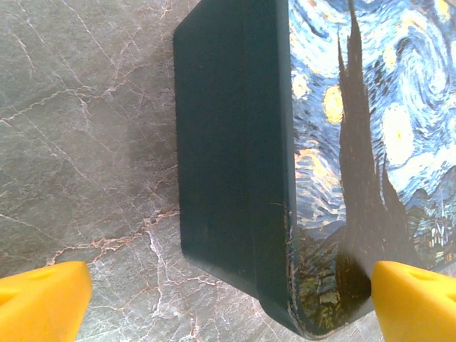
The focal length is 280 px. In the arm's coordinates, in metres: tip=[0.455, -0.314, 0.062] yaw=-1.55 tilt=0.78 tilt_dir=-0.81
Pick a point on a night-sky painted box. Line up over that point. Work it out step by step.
Night-sky painted box: at (317, 172)
Spot straight below the gripper: (228, 275)
Error right in the image ≈ 0.010 m
Error up in the image ≈ 0.034 m
Image right, in the arm's axes = (cos(yaw), sin(yaw)) = (cos(-1.55), sin(-1.55)) = (0.021, -1.000)
Image up, in the arm's axes = (-sin(yaw), cos(yaw)) = (1.000, 0.021)
Move = error right * image right + error up * image up = 0.010 * (0.021, -1.000) + 0.034 * (1.000, 0.021) = (0.034, -0.009) m
Target = tip + move = (0.455, -0.314) + (0.034, -0.009) = (0.489, -0.323) m
Length of the move = sqrt(0.034^2 + (-0.009)^2) = 0.035 m
Already lined up (within 0.02 m)? 0.035 >= 0.02, so no
